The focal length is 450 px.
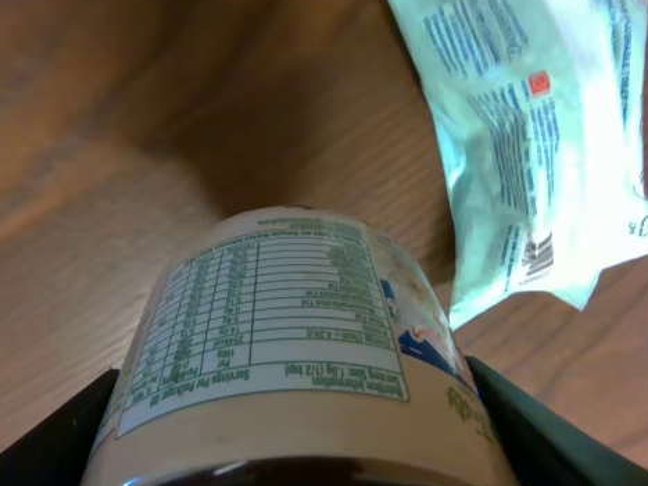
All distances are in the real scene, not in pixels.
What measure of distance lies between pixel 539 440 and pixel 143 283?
0.14 meters

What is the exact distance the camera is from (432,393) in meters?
0.06

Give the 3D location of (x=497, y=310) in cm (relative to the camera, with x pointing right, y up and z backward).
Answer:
(7.2, -2.8, -19.5)

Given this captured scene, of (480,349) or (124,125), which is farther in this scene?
(480,349)

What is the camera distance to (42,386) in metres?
0.17

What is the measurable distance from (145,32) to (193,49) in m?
0.02

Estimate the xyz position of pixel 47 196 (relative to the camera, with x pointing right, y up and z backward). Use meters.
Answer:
(-0.097, 0.016, -0.150)

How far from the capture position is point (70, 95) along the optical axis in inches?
5.66

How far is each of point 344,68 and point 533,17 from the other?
59mm

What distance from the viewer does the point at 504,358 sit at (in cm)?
20.1

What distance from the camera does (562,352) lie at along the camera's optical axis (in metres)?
0.21

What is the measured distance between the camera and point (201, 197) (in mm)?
160

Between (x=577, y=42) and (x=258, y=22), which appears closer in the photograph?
(x=577, y=42)

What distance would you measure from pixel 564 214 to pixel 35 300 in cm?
18.3

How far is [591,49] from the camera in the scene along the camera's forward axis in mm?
127

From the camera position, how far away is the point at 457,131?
16.1 cm

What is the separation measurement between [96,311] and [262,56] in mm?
112

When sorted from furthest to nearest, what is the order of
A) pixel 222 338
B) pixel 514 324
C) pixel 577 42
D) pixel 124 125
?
pixel 514 324, pixel 124 125, pixel 577 42, pixel 222 338

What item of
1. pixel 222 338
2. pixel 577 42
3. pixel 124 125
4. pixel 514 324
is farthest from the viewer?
pixel 514 324

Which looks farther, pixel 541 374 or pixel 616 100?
pixel 541 374

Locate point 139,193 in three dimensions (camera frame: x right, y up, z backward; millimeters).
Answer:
(-66, 18, -156)

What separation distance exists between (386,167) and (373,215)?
0.74 inches

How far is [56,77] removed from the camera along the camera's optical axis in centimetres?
14.2
